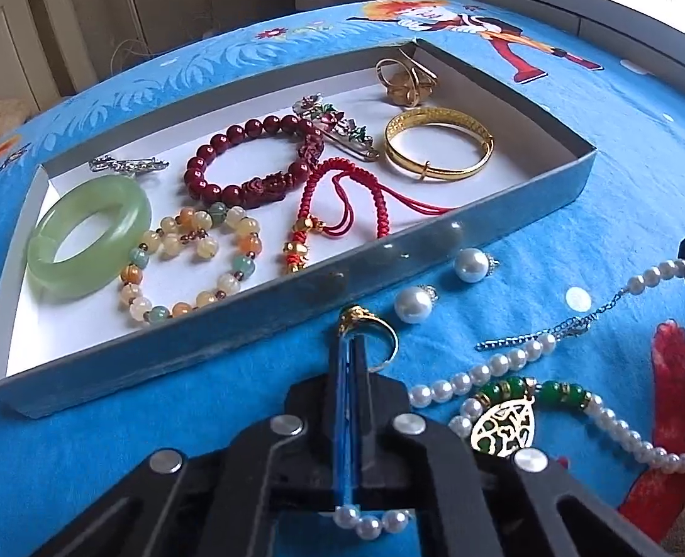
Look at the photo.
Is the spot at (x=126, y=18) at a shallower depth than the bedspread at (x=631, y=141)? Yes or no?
no
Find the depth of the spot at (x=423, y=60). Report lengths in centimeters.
25.1 centimeters, roughly.
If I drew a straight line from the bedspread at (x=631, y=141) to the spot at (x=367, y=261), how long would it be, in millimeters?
Around 232 millimeters, point to point.
